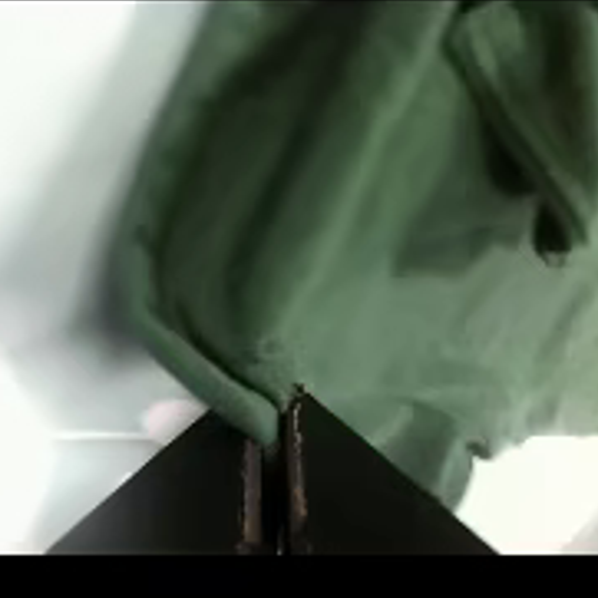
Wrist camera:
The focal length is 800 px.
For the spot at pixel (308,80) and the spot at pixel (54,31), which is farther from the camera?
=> the spot at pixel (308,80)
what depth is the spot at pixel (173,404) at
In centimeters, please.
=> 19 centimetres
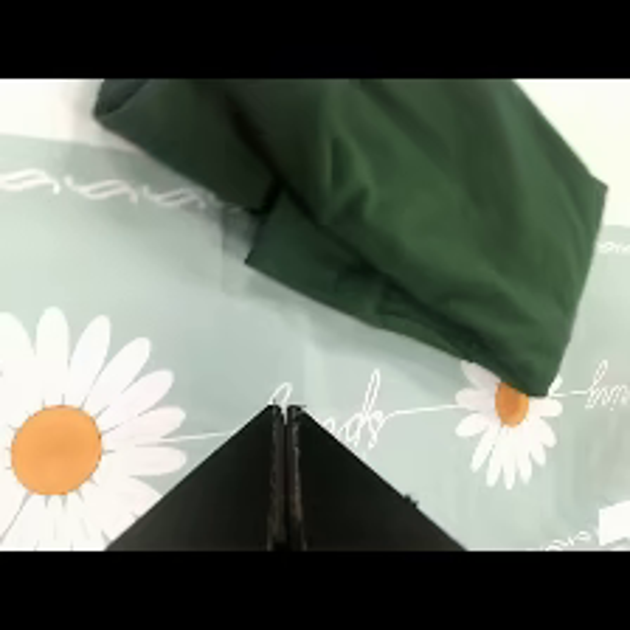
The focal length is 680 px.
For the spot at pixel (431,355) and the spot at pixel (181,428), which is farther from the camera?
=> the spot at pixel (431,355)
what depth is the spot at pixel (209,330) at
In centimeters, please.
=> 33 centimetres
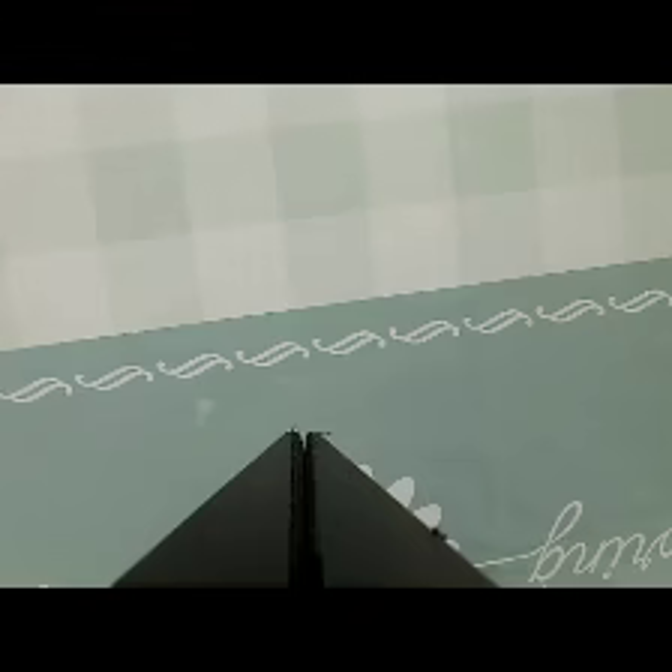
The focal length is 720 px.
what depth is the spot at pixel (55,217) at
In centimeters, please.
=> 30 centimetres
